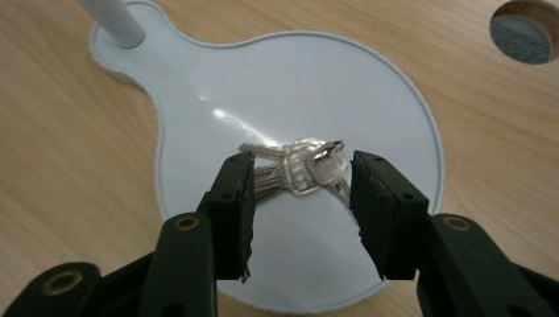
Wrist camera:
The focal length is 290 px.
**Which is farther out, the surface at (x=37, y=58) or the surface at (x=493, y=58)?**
the surface at (x=37, y=58)

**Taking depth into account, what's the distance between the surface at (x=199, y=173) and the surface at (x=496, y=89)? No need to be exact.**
0.19 m

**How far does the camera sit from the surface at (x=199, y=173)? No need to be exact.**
0.17 m

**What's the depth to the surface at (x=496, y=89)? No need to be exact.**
0.18 m

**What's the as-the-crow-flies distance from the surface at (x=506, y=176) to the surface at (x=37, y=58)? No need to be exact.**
0.34 m

